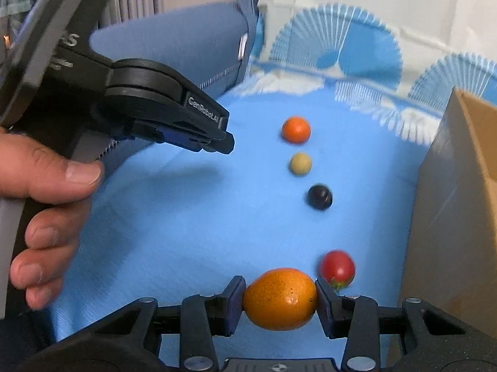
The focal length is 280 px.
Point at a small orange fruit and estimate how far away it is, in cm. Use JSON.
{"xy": [296, 129], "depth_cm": 35.5}
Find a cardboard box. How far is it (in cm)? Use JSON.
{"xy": [479, 207], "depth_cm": 13.4}
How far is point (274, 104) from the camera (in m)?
0.433
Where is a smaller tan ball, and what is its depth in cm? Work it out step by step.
Location: (300, 163)
Endpoints: (295, 175), (306, 153)
Apparent size = sqrt((306 - 295)**2 + (175 - 153)**2) = 25 px
True size ~ 2.9 cm
Depth = focal length * true size / apparent size = 280 * 2.9 / 25 = 32.5 cm
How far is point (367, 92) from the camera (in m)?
0.499
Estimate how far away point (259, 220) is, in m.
0.278
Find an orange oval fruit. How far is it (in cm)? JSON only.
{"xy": [281, 298], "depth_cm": 11.6}
